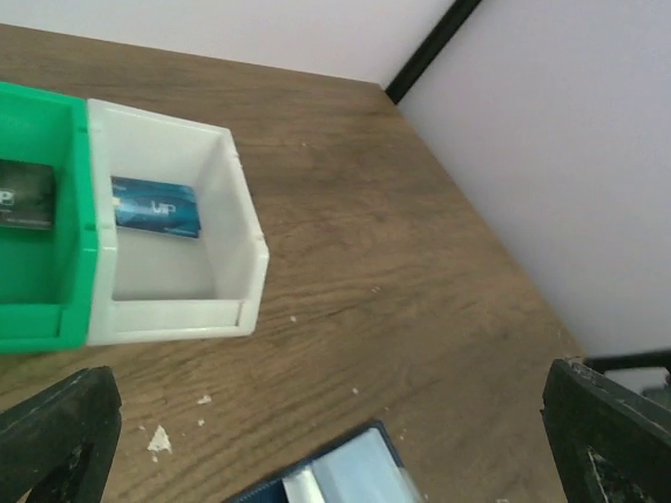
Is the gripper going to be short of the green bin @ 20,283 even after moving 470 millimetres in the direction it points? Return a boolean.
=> False
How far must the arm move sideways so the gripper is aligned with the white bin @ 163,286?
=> 136 millimetres to the left
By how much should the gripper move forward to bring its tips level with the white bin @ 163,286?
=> ~247 millimetres
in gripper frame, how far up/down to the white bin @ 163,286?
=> 131 millimetres down
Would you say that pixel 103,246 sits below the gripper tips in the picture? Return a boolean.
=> False
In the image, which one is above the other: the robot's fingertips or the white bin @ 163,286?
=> The white bin @ 163,286
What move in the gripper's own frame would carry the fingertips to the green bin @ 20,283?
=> 216 millimetres to the left; 98 millimetres down; 199 millimetres forward
